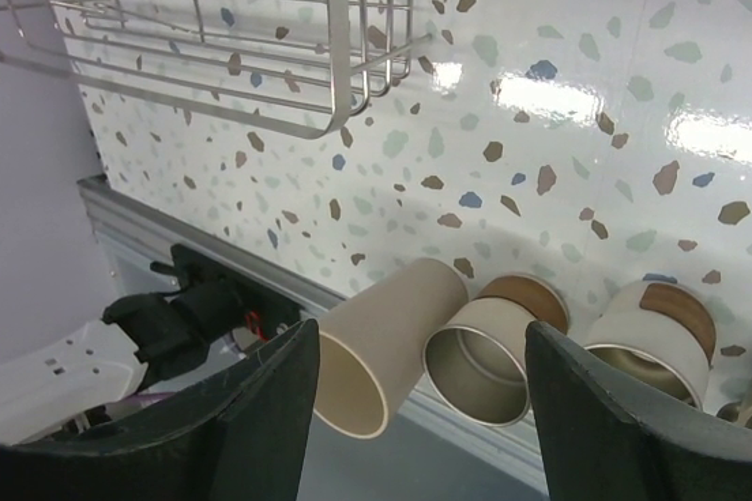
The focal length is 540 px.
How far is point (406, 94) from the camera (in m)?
0.37
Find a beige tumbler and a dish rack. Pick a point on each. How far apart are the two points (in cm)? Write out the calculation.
Beige tumbler: at (375, 335), depth ≈ 33.2 cm
Dish rack: at (281, 36), depth ≈ 40.6 cm
Offset in the image plane ≈ 23.3 cm
Depth offset = 40.6 - 33.2 = 7.4 cm
Distance = √(offset in the image plane² + depth offset²) = √(23.3² + 7.4²) = 24.4 cm
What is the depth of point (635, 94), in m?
0.29
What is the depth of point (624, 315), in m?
0.30
